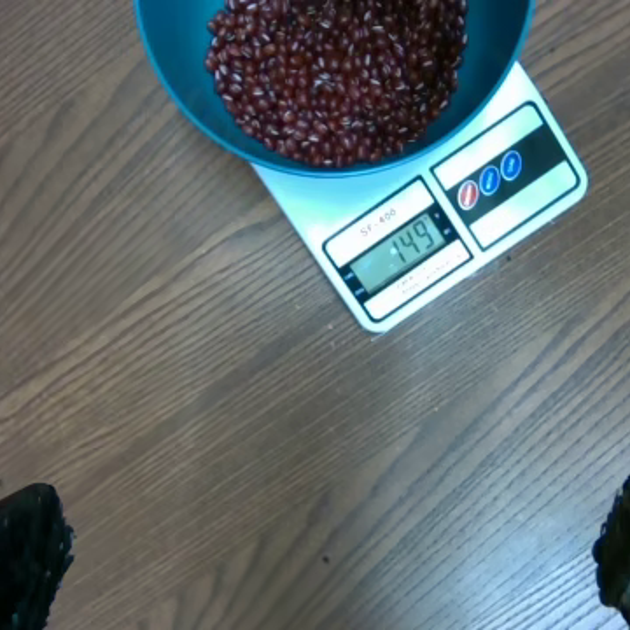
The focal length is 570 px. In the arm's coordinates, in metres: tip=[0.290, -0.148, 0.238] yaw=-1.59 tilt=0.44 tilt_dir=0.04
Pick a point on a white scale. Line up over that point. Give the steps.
White scale: at (527, 193)
Spot straight below the gripper: (355, 367)
Offset right in the image ~ 0.096 m
Offset up in the image ~ 0.101 m
Image right, in the arm's axes = (cos(yaw), sin(yaw)) = (cos(-1.59), sin(-1.59)) = (-0.019, -1.000)
Image up, in the arm's axes = (-sin(yaw), cos(yaw)) = (1.000, -0.019)
Move = offset right * image right + offset up * image up = 0.096 * (-0.019, -1.000) + 0.101 * (1.000, -0.019) = (0.099, -0.098) m
Target = tip + move = (0.290, -0.148) + (0.099, -0.098) = (0.389, -0.246) m
Length of the move = sqrt(0.099**2 + (-0.098)**2) = 0.139 m
Lined up already (within 0.02 m)? 0.139 >= 0.02, so no
